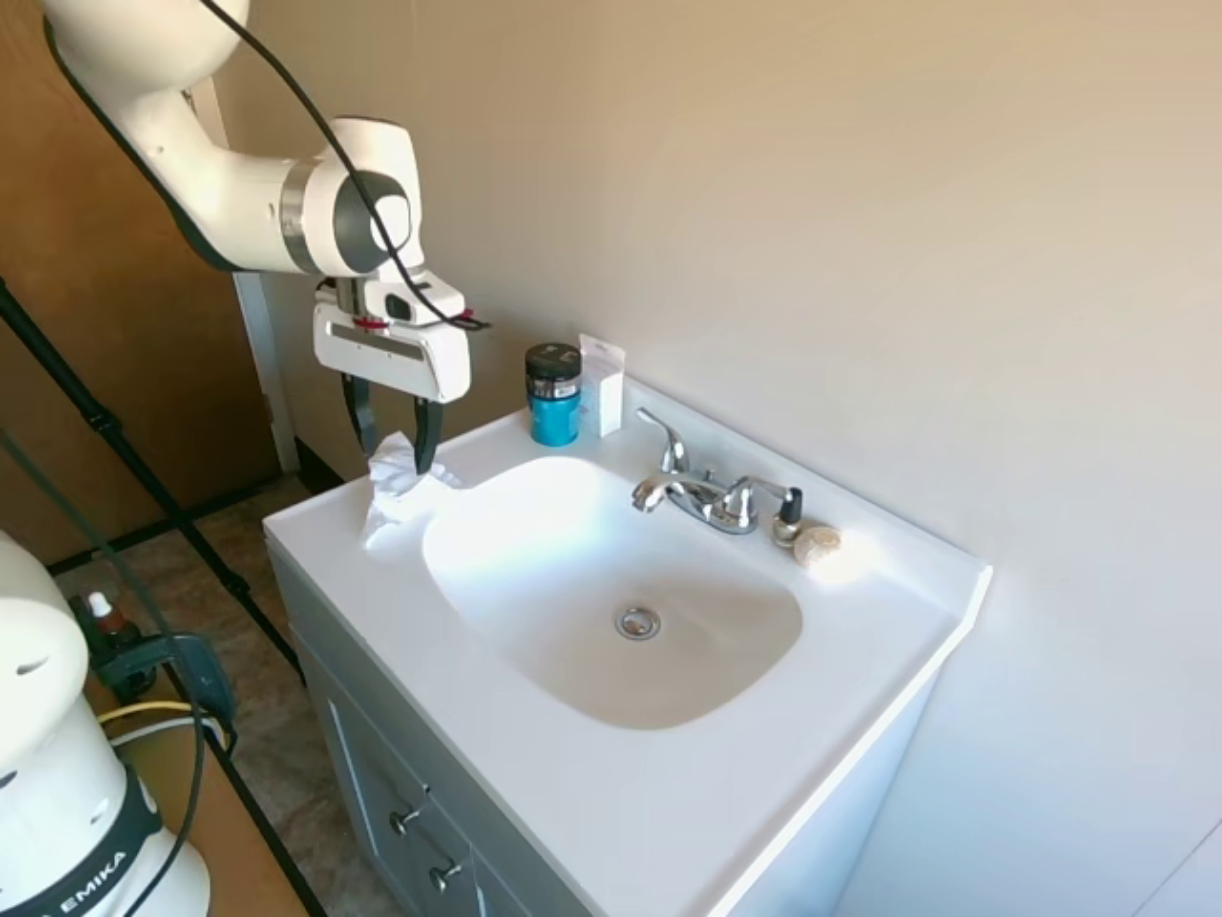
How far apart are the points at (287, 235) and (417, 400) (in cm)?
21.1
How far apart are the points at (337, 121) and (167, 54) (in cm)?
24.8
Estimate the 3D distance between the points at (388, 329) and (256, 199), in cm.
16.6
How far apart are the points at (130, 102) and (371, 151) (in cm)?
20.2
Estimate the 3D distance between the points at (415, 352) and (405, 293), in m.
0.060
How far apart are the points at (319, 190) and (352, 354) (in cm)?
22.4
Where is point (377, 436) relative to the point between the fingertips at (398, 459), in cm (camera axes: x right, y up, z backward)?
-2.9, 2.6, -1.8
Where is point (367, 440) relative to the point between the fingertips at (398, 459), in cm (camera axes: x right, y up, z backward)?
-3.7, 2.1, -0.8
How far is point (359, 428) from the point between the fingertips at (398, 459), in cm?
5.5
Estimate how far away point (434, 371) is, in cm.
72.9
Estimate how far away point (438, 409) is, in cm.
78.8
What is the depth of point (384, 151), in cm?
66.8
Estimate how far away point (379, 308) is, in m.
0.720
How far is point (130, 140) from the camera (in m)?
0.533
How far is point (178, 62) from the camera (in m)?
0.434
